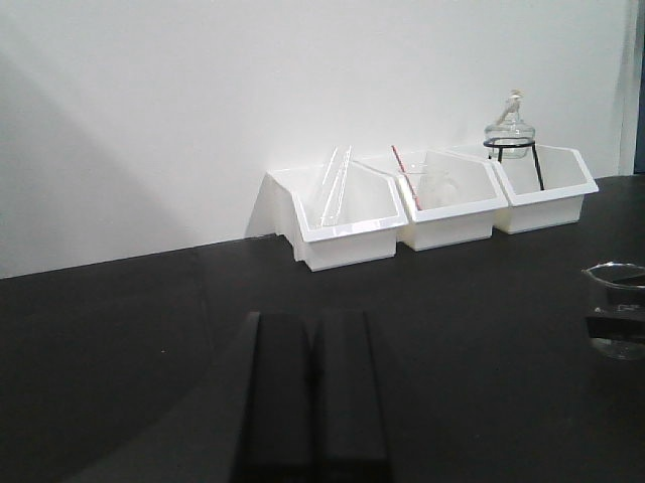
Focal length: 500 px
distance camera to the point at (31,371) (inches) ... 19.9
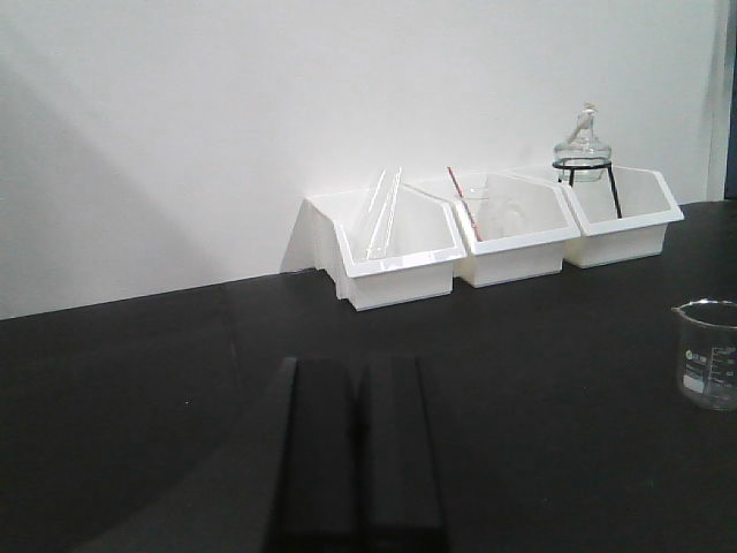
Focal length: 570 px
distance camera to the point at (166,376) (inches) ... 22.7
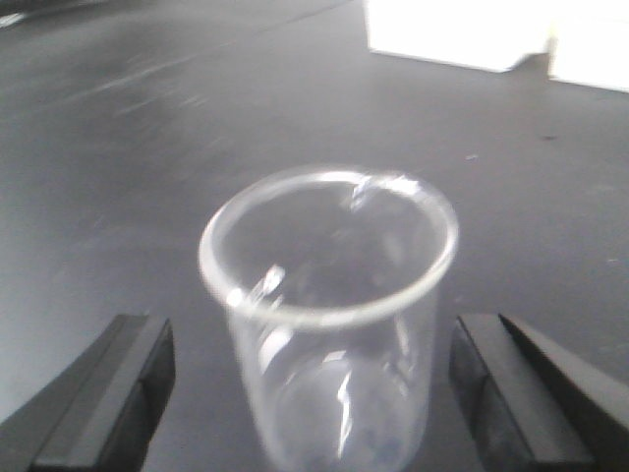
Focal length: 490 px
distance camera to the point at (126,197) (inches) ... 10.9
